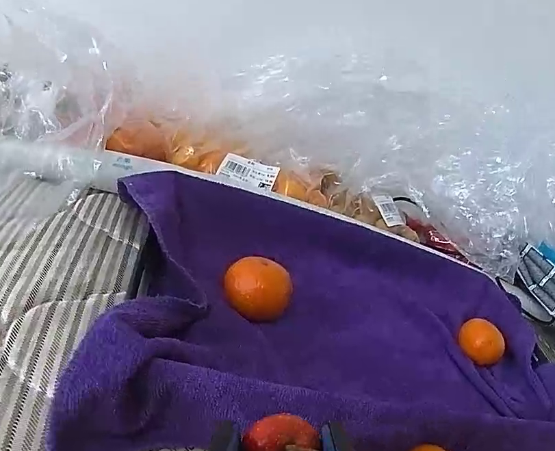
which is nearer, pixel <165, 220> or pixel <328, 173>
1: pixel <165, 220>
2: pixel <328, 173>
1
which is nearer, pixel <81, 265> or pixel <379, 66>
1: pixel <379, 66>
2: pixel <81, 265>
2
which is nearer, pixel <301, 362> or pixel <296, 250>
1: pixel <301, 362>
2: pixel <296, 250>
1
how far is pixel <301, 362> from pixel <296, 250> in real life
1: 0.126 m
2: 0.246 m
1
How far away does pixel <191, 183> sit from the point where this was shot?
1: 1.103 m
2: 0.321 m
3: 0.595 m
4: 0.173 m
2
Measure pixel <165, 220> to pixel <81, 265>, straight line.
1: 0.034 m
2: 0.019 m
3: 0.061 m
3
